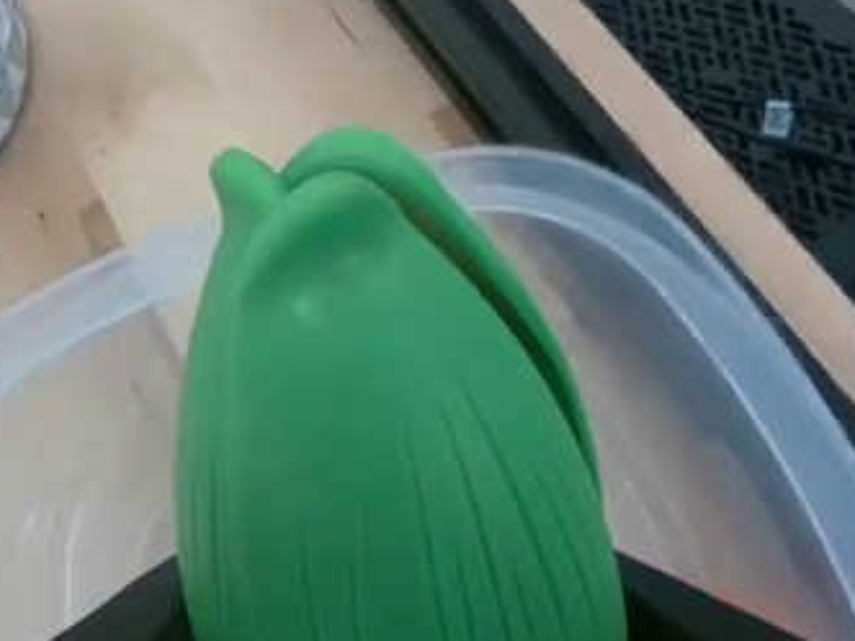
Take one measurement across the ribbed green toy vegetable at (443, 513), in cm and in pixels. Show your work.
Real size ≈ 4.1 cm
Edges: (181, 563), (598, 484)
Apparent size = √((598 - 181)² + (563 - 484)²) = 424 px
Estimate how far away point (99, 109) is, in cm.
24.1
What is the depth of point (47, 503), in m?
0.204
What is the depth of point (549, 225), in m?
0.160
